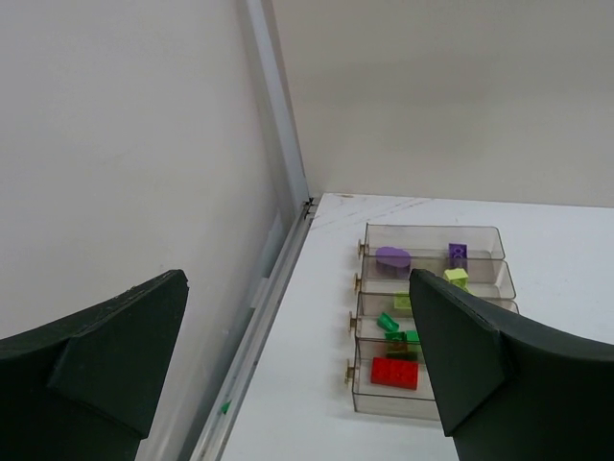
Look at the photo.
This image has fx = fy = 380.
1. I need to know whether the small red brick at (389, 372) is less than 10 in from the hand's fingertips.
no
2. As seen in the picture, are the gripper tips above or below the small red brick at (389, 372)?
above
